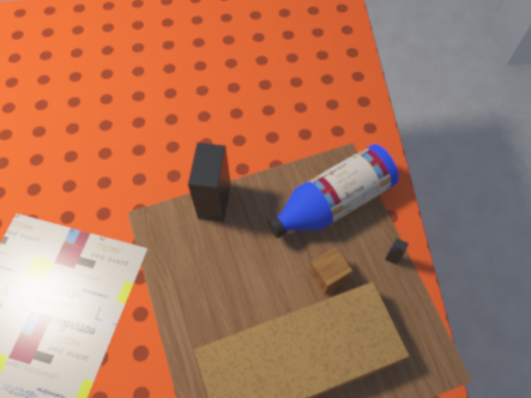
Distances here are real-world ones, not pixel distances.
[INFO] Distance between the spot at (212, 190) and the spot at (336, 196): 17.1 centimeters
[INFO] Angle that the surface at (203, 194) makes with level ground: 90 degrees
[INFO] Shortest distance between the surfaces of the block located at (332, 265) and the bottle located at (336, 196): 3.6 centimeters
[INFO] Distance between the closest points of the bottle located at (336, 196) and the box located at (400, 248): 7.3 centimeters
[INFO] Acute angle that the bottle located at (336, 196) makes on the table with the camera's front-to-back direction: 58 degrees
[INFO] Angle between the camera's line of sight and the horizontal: 63 degrees
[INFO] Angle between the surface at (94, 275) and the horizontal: 0 degrees
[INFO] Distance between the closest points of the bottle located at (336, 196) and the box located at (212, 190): 6.6 centimeters
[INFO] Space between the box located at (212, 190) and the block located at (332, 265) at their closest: 14.6 centimeters
